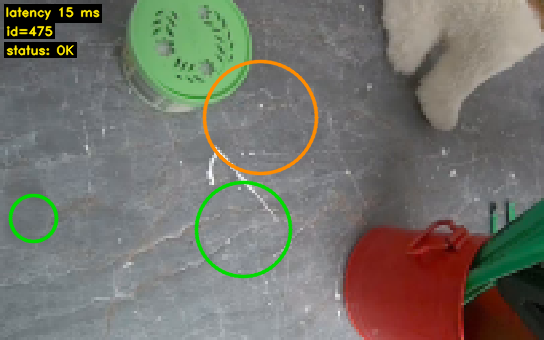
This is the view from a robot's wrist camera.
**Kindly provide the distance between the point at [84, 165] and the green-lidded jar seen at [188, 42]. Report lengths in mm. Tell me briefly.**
Around 90mm, point to point.

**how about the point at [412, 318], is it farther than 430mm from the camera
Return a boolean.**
False

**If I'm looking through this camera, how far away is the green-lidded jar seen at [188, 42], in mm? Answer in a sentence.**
That's 227mm.

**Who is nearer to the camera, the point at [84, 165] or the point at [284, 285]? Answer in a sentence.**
The point at [84, 165] is closest.

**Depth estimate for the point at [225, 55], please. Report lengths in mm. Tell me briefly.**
237mm from the camera.

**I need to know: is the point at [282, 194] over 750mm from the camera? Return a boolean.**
False

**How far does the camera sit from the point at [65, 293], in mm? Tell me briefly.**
About 242mm from the camera.

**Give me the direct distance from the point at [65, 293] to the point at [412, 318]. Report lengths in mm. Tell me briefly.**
~206mm

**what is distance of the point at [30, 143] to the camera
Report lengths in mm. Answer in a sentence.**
The depth is 237mm.

